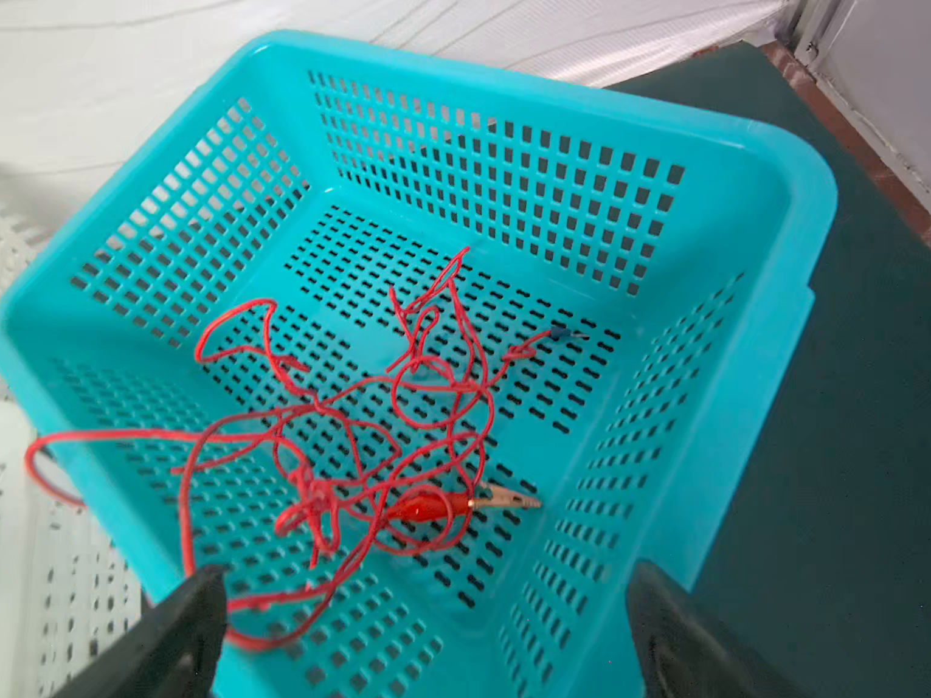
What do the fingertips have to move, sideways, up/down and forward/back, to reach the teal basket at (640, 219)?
0.116 metres to the right, 0.051 metres up and 0.167 metres forward, gripper frame.
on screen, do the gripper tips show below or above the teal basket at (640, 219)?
In the image, the gripper tips are below the teal basket at (640, 219).
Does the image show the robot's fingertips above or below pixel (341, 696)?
In the image, the robot's fingertips are above pixel (341, 696).
